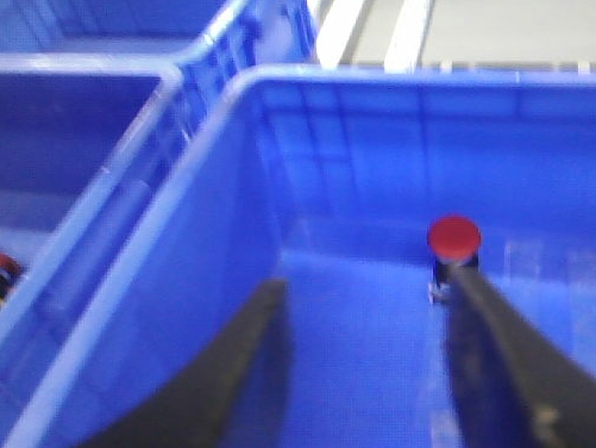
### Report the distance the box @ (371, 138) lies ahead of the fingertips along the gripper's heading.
0.347 m

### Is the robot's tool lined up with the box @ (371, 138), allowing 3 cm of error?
no

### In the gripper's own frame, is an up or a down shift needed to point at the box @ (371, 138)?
down

